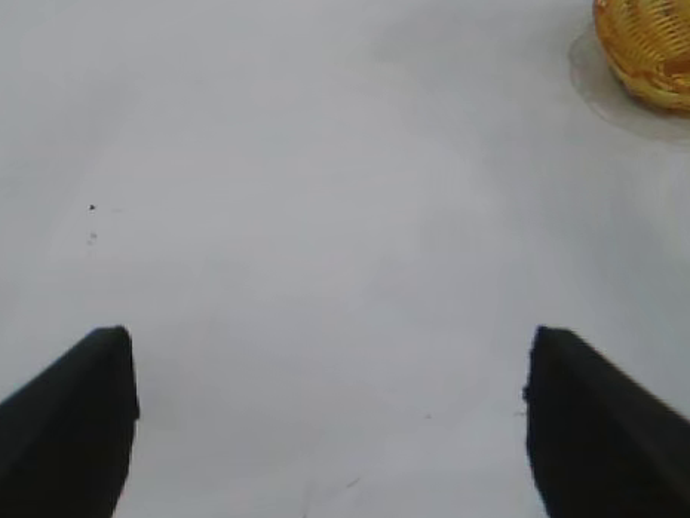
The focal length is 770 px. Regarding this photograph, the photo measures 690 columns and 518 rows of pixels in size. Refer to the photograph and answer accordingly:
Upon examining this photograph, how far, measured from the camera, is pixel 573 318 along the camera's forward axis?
0.391m

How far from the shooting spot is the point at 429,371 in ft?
1.243

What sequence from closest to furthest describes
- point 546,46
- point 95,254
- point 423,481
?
point 423,481, point 95,254, point 546,46

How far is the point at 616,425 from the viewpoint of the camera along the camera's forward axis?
0.306 feet

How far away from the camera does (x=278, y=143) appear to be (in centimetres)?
45.7

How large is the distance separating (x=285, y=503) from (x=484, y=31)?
12.73 inches

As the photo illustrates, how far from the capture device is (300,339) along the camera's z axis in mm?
390

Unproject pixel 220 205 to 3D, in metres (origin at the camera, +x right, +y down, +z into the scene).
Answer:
(-0.071, -0.030, 0.435)

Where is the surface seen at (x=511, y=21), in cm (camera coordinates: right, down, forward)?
(11.1, -15.9, 50.7)

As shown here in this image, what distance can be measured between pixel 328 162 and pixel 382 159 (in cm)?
3.1

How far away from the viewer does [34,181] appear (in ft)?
1.470

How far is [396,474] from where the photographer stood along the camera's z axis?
355mm

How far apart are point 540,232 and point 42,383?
351 millimetres

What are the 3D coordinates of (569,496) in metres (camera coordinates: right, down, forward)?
(0.031, 0.033, 0.110)

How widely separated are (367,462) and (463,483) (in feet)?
0.144

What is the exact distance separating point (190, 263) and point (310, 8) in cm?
21.4

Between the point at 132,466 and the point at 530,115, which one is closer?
the point at 132,466

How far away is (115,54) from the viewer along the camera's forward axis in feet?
1.653

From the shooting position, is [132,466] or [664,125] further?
[664,125]

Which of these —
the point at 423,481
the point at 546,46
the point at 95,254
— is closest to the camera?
the point at 423,481

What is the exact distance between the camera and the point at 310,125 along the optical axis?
0.463 metres

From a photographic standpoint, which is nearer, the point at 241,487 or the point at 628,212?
the point at 241,487

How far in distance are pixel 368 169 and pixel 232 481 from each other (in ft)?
0.617
